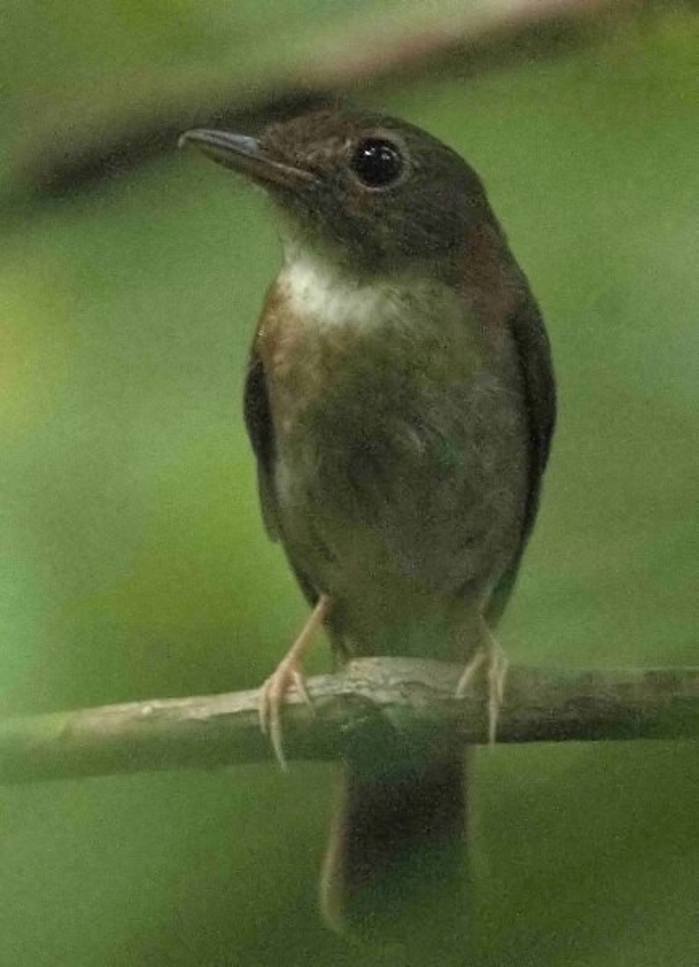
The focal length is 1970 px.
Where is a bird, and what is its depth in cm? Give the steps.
Pixel: (393, 455)
Opposite edges: (374, 113), (413, 919)
Span in the image = √((413 - 374)² + (919 - 113)²) = 807 px
Actual span ≈ 11.6 cm
Distance = focal length · actual span / span in the image = 1970 · 11.6 / 807 = 28.3 cm
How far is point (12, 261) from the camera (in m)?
0.175
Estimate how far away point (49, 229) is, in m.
0.173
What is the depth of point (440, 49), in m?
0.173
